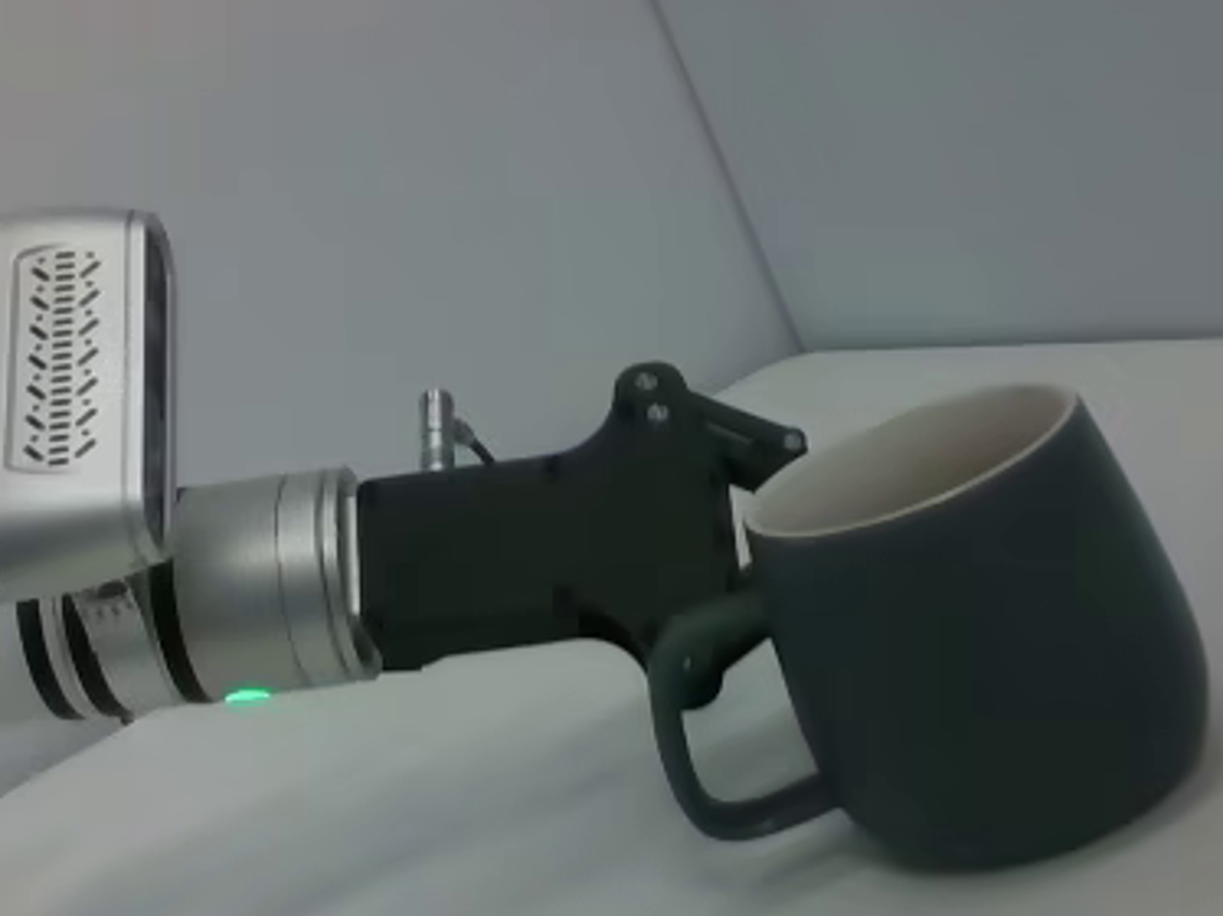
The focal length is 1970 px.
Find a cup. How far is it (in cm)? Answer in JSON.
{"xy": [969, 597], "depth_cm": 43.1}
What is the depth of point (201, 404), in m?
0.867
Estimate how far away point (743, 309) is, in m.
0.993
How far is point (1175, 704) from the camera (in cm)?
44.9
